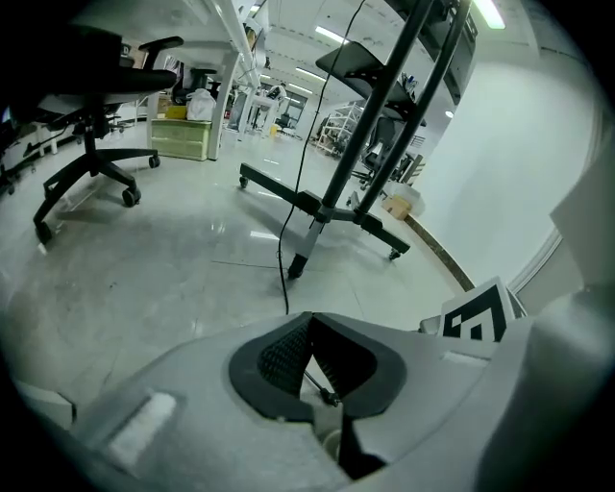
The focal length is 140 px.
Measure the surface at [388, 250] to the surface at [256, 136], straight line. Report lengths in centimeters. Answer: 291.1 cm
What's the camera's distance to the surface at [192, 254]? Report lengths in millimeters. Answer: 295 mm
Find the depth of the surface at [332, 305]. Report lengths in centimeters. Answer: 35.4 cm
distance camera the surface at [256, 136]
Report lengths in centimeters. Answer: 226.3 cm
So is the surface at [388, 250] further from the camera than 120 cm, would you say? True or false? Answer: false
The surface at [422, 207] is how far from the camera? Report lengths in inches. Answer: 51.6 in
